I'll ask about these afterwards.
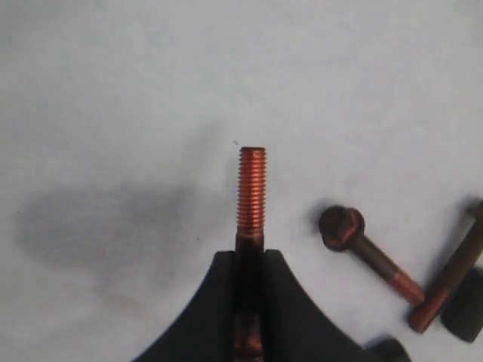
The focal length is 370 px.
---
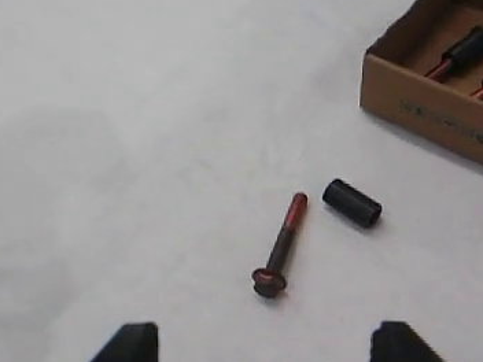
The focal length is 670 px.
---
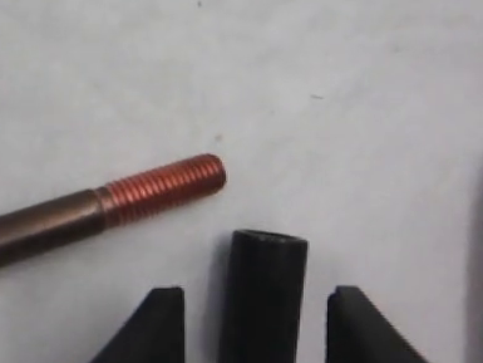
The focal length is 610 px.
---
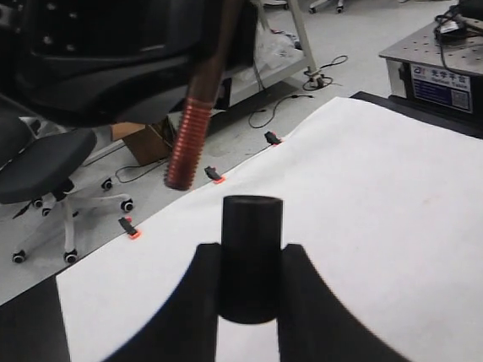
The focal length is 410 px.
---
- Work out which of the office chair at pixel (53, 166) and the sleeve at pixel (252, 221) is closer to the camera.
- Between the office chair at pixel (53, 166) and the sleeve at pixel (252, 221), the one closer to the camera is the sleeve.
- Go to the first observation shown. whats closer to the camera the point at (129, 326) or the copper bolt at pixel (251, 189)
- The nearer to the camera, of the point at (129, 326) and the copper bolt at pixel (251, 189), is the copper bolt at pixel (251, 189).
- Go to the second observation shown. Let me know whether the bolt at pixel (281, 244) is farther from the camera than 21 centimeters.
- Yep
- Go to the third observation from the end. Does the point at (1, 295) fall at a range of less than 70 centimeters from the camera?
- Yep
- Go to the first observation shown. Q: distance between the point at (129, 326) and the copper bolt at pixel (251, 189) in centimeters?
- From the point at (129, 326) to the copper bolt at pixel (251, 189) it is 10.2 centimeters.
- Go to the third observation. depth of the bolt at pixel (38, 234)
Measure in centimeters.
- The bolt at pixel (38, 234) has a depth from the camera of 12.2 centimeters.
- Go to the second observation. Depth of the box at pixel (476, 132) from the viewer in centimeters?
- The depth at the box at pixel (476, 132) is 39.8 centimeters.
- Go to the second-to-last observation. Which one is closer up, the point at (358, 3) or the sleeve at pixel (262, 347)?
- Of the point at (358, 3) and the sleeve at pixel (262, 347), the camera is closer to the sleeve at pixel (262, 347).
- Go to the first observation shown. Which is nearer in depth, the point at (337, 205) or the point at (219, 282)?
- Comparing the point at (337, 205) with the point at (219, 282), the nearer to the camera is the point at (219, 282).
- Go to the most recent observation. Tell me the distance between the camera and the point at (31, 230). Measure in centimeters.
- The z-distance from the camera to the point at (31, 230) is 225.0 centimeters.
